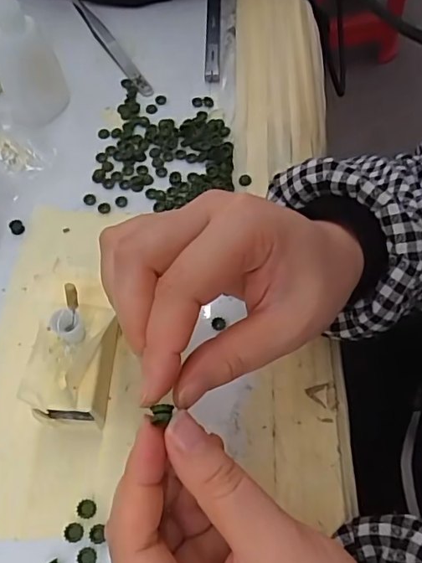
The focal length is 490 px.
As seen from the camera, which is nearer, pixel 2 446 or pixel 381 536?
pixel 381 536

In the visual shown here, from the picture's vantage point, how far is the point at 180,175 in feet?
1.11

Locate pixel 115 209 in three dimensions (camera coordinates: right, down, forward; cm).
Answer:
(-6.5, -4.6, 32.6)

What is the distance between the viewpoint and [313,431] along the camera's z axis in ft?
0.84

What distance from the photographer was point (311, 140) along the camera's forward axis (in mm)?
354

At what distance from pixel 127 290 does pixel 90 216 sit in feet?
0.52

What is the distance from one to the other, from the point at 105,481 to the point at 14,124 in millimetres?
262

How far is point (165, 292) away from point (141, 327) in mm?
18

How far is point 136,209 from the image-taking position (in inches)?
12.90

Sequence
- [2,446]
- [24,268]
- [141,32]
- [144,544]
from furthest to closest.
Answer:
[141,32]
[24,268]
[2,446]
[144,544]

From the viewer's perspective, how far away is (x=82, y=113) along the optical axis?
1.199 ft

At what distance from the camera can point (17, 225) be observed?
31.4cm

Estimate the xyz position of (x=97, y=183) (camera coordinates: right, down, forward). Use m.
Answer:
(-0.078, -0.065, 0.336)

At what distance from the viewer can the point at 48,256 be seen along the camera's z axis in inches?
12.09

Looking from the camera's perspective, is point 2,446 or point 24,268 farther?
point 24,268

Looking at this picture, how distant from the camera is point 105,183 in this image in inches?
13.25

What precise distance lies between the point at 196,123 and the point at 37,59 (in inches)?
4.51

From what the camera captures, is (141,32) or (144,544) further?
(141,32)

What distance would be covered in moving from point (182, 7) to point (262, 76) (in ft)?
0.37

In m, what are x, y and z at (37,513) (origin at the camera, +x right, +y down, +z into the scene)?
(-0.087, 0.116, 0.234)

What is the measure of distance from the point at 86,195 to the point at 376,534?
0.26 metres

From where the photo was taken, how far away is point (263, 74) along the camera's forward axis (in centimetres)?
38.2

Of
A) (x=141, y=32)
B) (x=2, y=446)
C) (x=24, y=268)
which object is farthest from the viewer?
(x=141, y=32)
